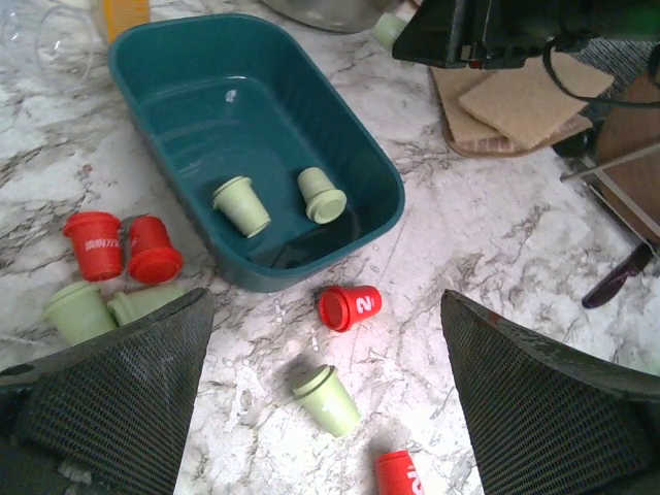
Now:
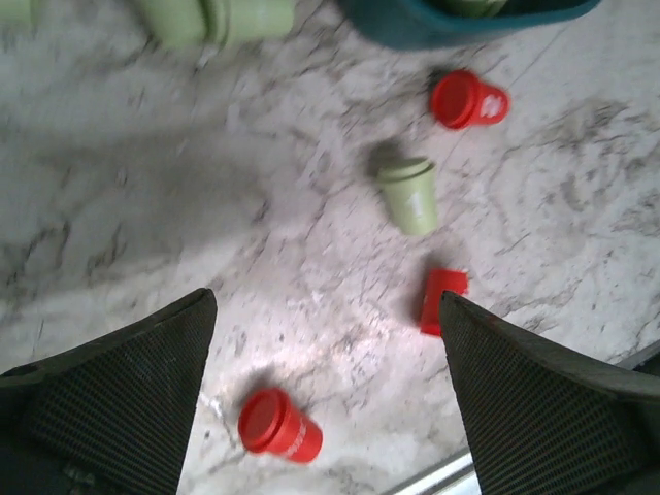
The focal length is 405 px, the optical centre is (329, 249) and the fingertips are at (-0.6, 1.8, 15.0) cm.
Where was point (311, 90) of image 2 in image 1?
[219, 345]
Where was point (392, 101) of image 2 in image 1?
[289, 326]
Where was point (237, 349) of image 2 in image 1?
out of view
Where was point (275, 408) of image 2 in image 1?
out of view
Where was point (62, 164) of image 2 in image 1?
out of view
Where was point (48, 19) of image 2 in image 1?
out of view
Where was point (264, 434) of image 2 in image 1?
out of view
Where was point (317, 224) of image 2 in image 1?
[255, 458]
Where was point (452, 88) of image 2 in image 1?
[329, 302]
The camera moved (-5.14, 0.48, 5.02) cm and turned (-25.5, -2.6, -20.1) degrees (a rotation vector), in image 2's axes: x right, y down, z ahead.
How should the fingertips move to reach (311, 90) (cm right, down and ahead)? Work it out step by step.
Same point in image 1: (219, 345)
Lens distortion: small
Corrected for the turn = (219, 345) rotated by (25.5, 2.6, 20.1) degrees = (243, 124)
Shift in x = 243 − 311 = -68 px
Pixels from centre = 243 − 329 = -86 px
Depth = (focal length × move right − pixels from centre × move ahead) / shift = (405 × (-5.14) − (-86) × 5.02) / (-68) = (-2081.7 − (-431.72)) / (-68) = -1649.98 / (-68) = 24.3 cm
Right of the camera = (x − centre x) × depth / focal length = (311 − 329) × 24.3 / 405 = -1.1 cm
Down from the camera = (y − centre y) × depth / focal length = (90 − 249) × 24.3 / 405 = -9.5 cm
From the fingertips = (right, down, depth) − fingertips = (-1.1, -9.5, 24.3) − (-0.6, 1.8, 15.0) = (-0.5, -11.3, 9.3) cm
Between the fingers? no
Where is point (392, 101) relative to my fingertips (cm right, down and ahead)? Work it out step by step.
Same point in image 1: (289, 326)
Lens distortion: small
Corrected for the turn = (289, 326) rotated by (25.5, 2.6, 20.1) degrees = (315, 130)
Shift in x = 315 − 392 = -77 px
Pixels from centre = 315 − 329 = -14 px
Depth = (focal length × move right − pixels from centre × move ahead) / shift = (405 × (-5.14) − (-14) × 5.02) / (-77) = (-2081.7 − (-70.28)) / (-77) = -2011.42 / (-77) = 26.1 cm
Right of the camera = (x − centre x) × depth / focal length = (392 − 329) × 26.1 / 405 = 4.1 cm
Down from the camera = (y − centre y) × depth / focal length = (101 − 249) × 26.1 / 405 = -9.5 cm
From the fingertips = (right, down, depth) − fingertips = (4.1, -9.5, 26.1) − (-0.6, 1.8, 15.0) = (4.7, -11.3, 11.1) cm
Between the fingers? no
